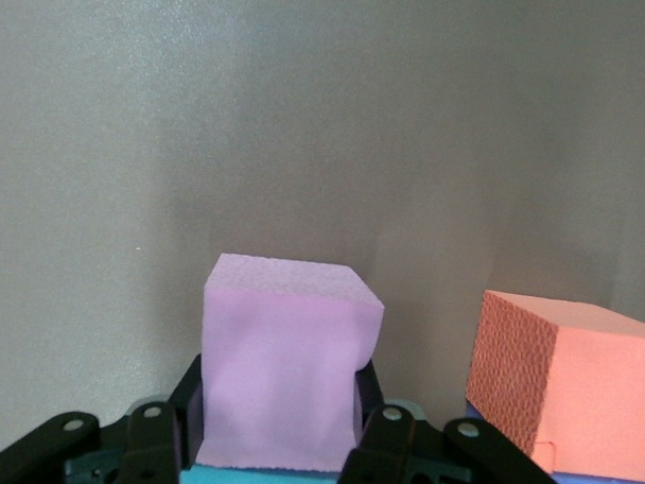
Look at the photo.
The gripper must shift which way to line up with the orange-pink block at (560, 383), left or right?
Right for the orange-pink block at (560, 383).
